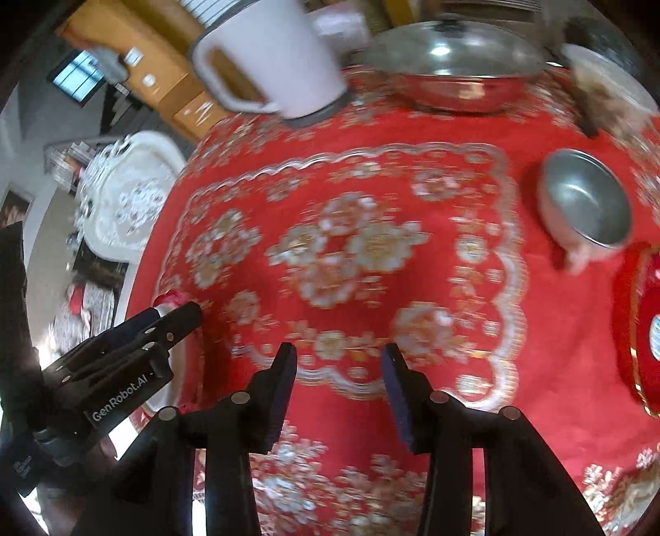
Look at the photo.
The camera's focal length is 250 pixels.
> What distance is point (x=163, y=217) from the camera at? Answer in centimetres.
51.5 cm.
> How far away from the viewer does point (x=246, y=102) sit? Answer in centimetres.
31.8 cm.
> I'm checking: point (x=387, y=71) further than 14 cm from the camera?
Yes.
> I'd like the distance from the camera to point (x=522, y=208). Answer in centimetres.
18.7 cm.
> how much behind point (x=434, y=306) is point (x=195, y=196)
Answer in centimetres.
25.3 cm.
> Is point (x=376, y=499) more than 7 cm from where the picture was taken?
Yes.
